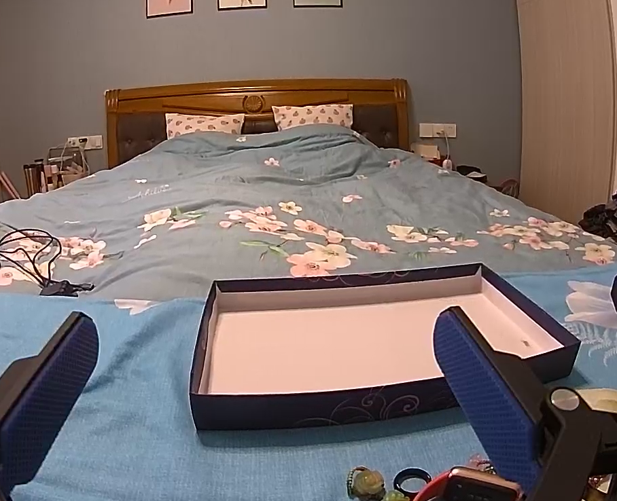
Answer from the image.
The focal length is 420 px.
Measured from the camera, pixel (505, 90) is 241 cm away.
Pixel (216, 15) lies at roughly 214 cm from the camera.
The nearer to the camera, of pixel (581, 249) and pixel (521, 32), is pixel (581, 249).
